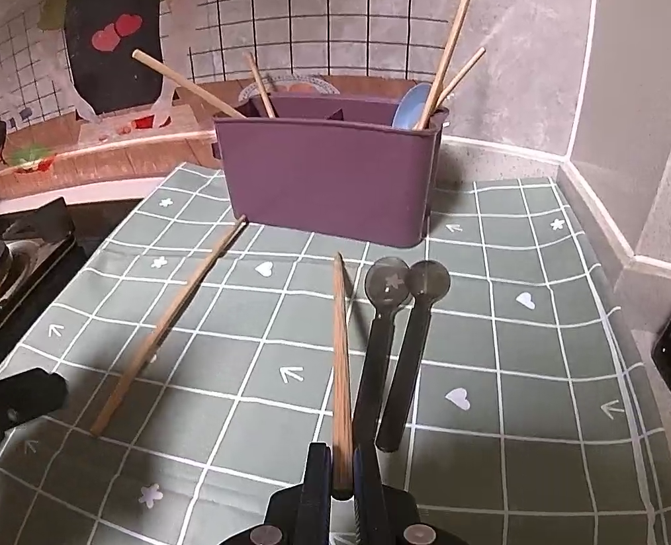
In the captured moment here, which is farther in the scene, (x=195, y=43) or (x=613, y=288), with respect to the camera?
(x=195, y=43)

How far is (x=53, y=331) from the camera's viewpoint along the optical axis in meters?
0.262

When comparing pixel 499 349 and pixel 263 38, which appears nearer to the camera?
pixel 499 349

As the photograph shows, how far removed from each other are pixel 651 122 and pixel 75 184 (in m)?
0.696

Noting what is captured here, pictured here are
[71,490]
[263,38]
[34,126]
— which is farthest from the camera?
[34,126]

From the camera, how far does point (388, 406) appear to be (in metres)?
0.209

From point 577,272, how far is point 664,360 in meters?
0.099

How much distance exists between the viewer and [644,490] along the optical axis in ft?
0.480

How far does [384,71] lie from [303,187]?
0.567ft

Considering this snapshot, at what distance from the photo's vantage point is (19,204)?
0.525 meters

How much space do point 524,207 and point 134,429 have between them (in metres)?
0.381

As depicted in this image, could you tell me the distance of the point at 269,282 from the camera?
0.301 meters

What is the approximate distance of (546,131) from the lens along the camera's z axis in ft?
1.262

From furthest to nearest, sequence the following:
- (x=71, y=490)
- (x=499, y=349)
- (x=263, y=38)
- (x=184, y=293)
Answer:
(x=263, y=38) → (x=184, y=293) → (x=499, y=349) → (x=71, y=490)

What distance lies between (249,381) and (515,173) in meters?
0.354

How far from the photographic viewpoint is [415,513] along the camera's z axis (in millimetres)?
79

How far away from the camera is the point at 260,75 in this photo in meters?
0.392

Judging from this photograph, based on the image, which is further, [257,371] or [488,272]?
[488,272]

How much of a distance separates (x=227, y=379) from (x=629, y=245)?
0.300m

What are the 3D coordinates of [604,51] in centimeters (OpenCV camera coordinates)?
(24.7, -22.7, 28.4)

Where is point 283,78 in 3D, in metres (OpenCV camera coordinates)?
(-0.057, -0.220, 0.417)

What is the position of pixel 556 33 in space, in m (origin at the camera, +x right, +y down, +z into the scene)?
(0.216, -0.257, 0.319)

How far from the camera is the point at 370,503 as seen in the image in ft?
0.266
